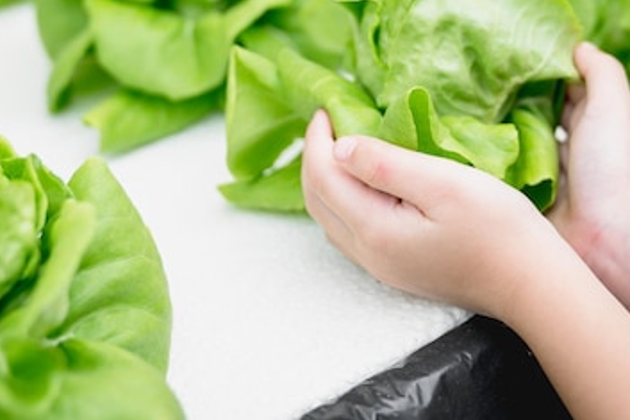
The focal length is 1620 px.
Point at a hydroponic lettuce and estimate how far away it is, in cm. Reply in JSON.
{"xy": [411, 56], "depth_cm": 81.0}
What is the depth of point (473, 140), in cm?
81.1
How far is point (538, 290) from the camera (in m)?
0.748
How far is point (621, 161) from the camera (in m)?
0.827
